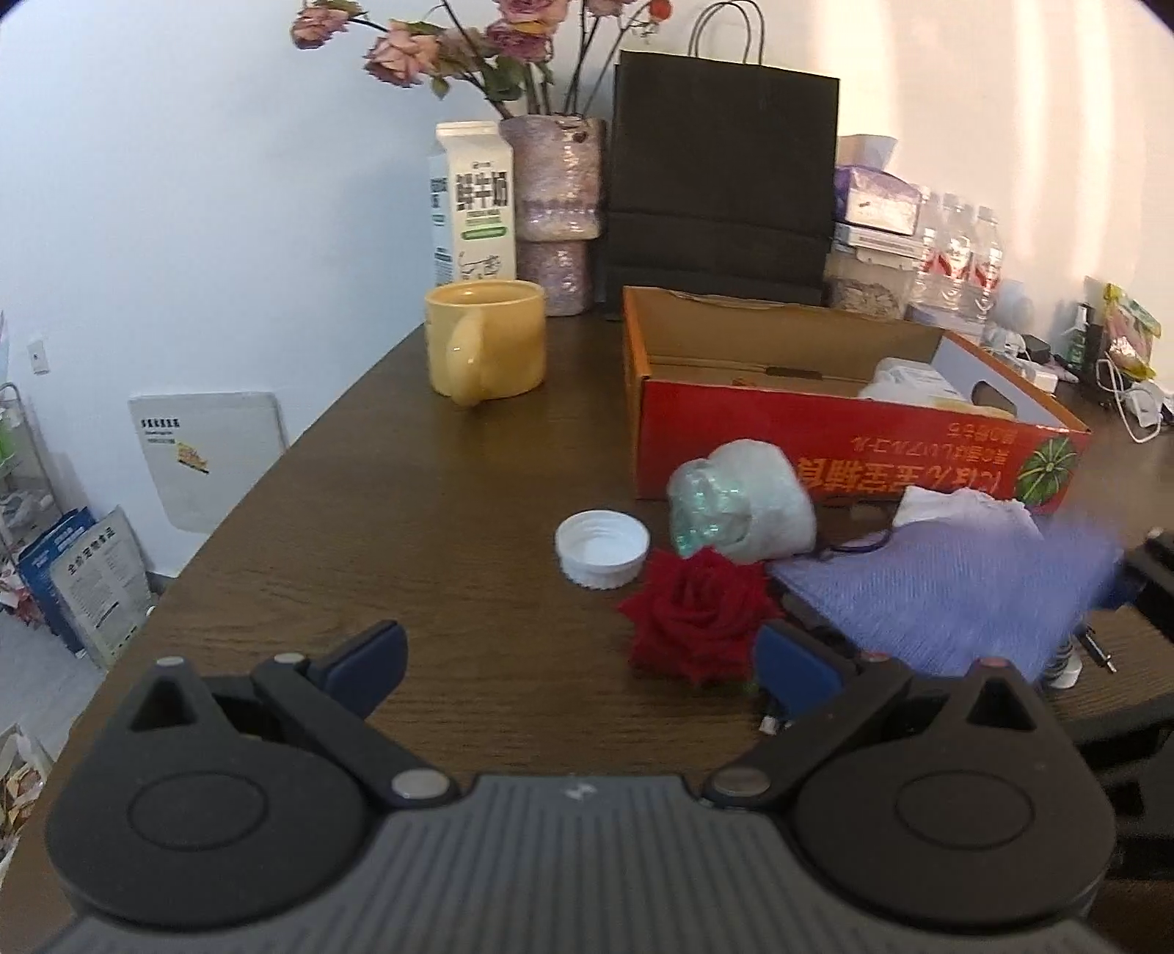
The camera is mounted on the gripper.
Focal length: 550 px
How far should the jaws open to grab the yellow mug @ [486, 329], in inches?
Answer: 3.6 in
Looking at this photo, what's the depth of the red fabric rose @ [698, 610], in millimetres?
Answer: 191 mm
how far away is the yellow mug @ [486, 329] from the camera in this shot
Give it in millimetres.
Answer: 380 mm
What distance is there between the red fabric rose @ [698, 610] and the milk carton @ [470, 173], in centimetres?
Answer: 49.8 cm
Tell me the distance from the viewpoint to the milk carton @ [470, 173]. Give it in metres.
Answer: 0.488 m
